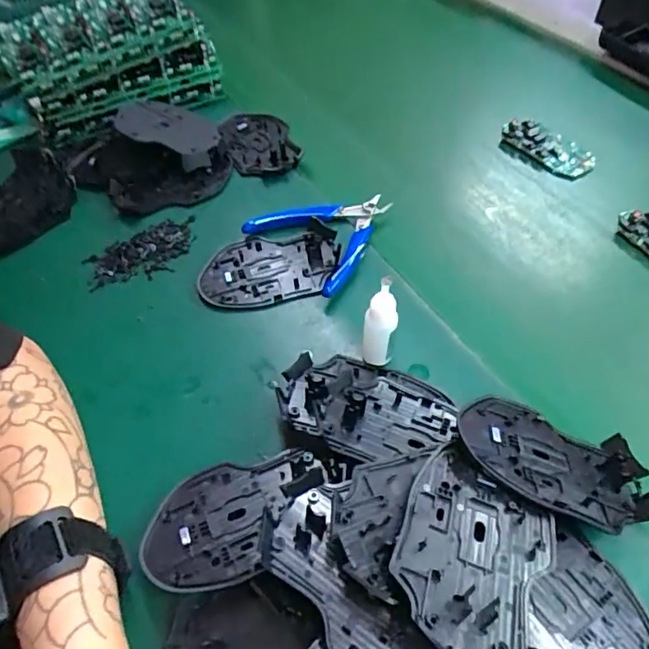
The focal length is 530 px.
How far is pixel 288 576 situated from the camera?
0.857ft

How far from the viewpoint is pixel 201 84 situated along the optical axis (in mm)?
590

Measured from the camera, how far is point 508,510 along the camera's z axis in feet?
0.92

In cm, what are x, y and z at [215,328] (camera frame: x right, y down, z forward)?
(-8.5, 0.3, 41.0)

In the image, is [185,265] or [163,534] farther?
[185,265]

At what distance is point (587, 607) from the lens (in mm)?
275

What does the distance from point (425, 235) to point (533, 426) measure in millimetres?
206

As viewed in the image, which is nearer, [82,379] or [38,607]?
[38,607]

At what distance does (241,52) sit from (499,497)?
2.286 ft

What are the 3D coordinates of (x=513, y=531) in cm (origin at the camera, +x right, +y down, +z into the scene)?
(9.7, 10.7, 27.2)

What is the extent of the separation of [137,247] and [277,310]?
14.6 cm

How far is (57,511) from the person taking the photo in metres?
0.27

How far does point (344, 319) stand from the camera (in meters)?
0.41

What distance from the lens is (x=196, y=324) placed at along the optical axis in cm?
41.5

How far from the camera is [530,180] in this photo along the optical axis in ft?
1.65

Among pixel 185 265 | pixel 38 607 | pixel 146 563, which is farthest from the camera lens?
pixel 185 265

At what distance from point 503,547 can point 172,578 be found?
0.564 ft

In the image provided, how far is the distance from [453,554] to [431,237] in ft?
0.94

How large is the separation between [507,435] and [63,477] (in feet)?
0.83

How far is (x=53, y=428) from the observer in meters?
0.30

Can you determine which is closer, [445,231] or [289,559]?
[289,559]

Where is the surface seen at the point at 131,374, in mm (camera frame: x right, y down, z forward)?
(-145, 37, 394)

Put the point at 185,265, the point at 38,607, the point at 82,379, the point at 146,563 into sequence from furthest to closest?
1. the point at 185,265
2. the point at 82,379
3. the point at 146,563
4. the point at 38,607
